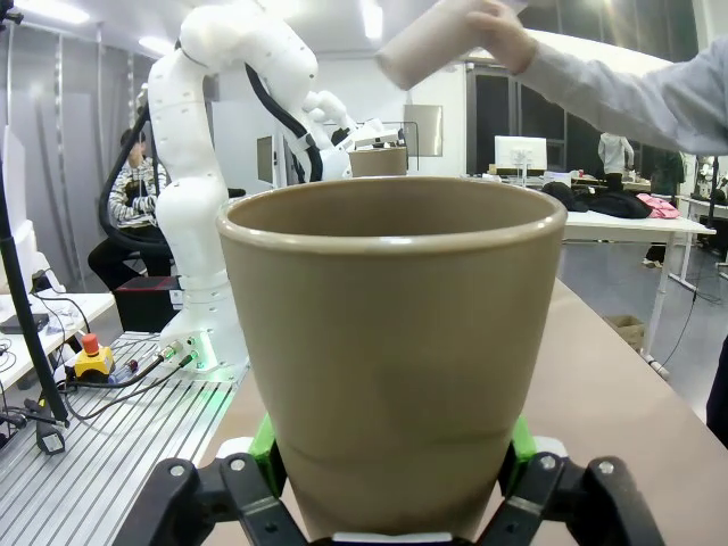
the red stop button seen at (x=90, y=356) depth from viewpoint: 0.76 m
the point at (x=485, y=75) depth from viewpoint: 5.52 m
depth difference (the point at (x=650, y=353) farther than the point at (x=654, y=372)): 1.72 m
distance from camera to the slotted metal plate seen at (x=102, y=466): 0.53 m
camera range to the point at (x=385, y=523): 0.10 m
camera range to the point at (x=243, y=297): 0.08 m
